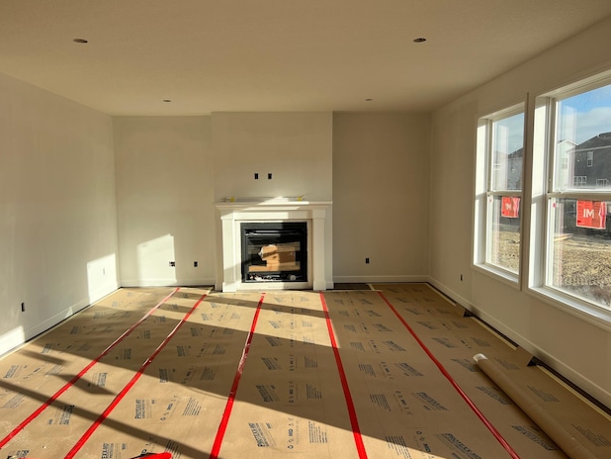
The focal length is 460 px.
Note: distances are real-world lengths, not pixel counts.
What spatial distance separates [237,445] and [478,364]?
2214 millimetres

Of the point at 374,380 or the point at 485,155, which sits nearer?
the point at 374,380

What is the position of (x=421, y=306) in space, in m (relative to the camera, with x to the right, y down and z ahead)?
(1.51, 0.99, 5.93)

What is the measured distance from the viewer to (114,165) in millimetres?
7016

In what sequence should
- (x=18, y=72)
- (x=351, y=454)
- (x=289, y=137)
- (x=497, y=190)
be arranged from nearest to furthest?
(x=351, y=454)
(x=18, y=72)
(x=497, y=190)
(x=289, y=137)

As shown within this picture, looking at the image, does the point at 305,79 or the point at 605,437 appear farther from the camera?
the point at 305,79

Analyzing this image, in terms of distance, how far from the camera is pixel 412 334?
4.83m

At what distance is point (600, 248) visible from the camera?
339 cm

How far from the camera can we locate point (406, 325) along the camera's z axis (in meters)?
5.12

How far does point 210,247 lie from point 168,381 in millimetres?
3614

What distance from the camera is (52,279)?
5.17 m

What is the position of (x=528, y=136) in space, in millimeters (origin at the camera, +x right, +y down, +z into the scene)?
(2042, -856, 4193)

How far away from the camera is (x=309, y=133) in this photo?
6.80 metres

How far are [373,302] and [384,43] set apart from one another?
11.7 feet

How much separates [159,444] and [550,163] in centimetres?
378

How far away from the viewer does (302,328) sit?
16.5ft

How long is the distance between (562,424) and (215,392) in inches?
95.3

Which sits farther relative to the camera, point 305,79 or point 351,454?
point 305,79

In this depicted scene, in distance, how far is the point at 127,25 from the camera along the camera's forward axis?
10.2 ft

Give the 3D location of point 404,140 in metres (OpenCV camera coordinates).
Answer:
(1.56, -1.39, 7.17)

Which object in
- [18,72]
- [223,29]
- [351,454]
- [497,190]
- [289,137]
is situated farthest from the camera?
[289,137]

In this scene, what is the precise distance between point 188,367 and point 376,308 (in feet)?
8.88

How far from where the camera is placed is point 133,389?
11.7 ft
